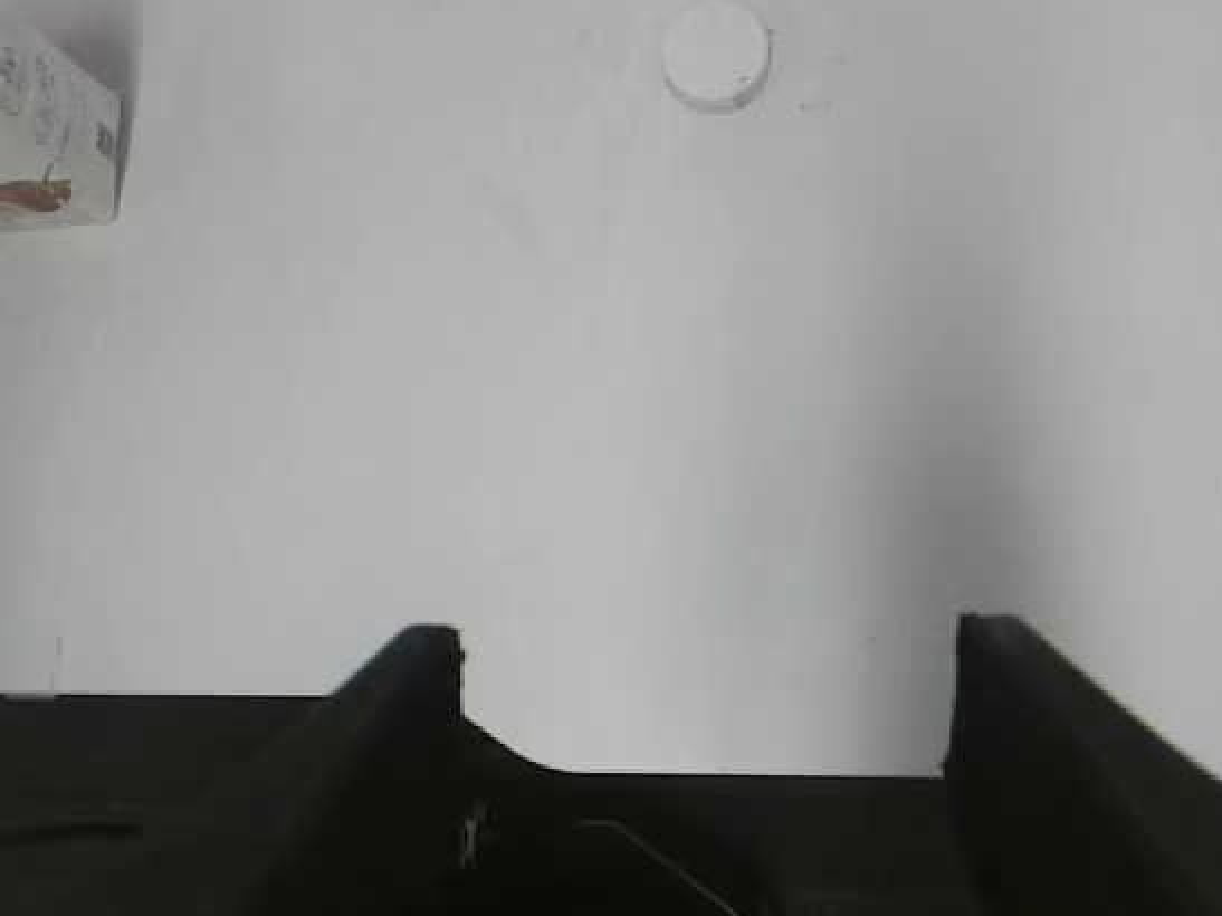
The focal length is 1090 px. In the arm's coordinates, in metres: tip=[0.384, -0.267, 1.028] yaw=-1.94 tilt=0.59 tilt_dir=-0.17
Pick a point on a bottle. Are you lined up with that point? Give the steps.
Bottle: pixel (54, 135)
Going straight down, the gripper lands at: (792, 658)
Error right in the image ≈ -0.246 m
Error up in the image ≈ 0.178 m
Image right, in the arm's axes = (cos(yaw), sin(yaw)) = (cos(-1.94), sin(-1.94)) = (-0.361, -0.933)
Image up, in the arm's axes = (-sin(yaw), cos(yaw)) = (0.933, -0.361)
Move = error right * image right + error up * image up = -0.246 * (-0.361, -0.933) + 0.178 * (0.933, -0.361) = (0.255, 0.165) m
New position = tip + move = (0.384, -0.267) + (0.255, 0.165) = (0.639, -0.102) m
Distance to move = sqrt(0.255^2 + 0.165^2) = 0.304 m
Lined up (within 0.02 m)? 0.304 >= 0.02, so no
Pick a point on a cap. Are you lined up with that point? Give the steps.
Cap: pixel (718, 54)
Going straight down, the gripper lands at: (792, 658)
Error right in the image ≈ -0.024 m
Error up in the image ≈ 0.216 m
Image right, in the arm's axes = (cos(yaw), sin(yaw)) = (cos(-1.94), sin(-1.94)) = (-0.361, -0.933)
Image up, in the arm's axes = (-sin(yaw), cos(yaw)) = (0.933, -0.361)
Move = error right * image right + error up * image up = -0.024 * (-0.361, -0.933) + 0.216 * (0.933, -0.361) = (0.210, -0.056) m
New position = tip + move = (0.384, -0.267) + (0.210, -0.056) = (0.594, -0.323) m
Distance to move = sqrt(0.210^2 + (-0.056)^2) = 0.217 m
Lined up (within 0.02 m)? 0.217 >= 0.02, so no
